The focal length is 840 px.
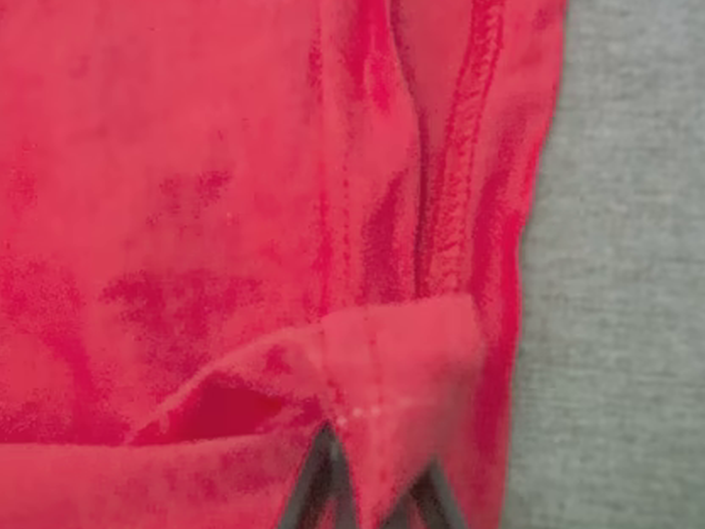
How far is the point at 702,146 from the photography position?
0.137 metres

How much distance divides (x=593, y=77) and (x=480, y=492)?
0.074 m

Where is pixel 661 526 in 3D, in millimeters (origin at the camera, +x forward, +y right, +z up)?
(113, 44, -37)

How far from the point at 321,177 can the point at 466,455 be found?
51 millimetres

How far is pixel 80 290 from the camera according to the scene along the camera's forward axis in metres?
0.136

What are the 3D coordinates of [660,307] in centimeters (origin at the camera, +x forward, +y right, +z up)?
(12.6, 4.7, -0.7)

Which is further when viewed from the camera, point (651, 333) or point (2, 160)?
point (2, 160)

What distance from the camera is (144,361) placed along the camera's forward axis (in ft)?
0.427

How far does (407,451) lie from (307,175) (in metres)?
0.061

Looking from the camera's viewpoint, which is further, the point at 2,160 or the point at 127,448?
the point at 2,160

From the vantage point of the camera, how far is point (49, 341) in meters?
0.135

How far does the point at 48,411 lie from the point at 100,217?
1.28 inches

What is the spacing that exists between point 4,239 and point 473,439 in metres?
0.086

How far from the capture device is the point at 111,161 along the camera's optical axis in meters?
0.143

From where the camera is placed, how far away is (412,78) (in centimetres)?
14.3

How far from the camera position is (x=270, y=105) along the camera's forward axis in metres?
0.142

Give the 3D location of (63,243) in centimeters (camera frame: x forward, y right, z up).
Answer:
(14.0, -4.8, 0.3)

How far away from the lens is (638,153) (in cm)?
13.8

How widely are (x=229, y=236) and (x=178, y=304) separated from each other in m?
0.014

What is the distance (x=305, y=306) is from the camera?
0.422ft
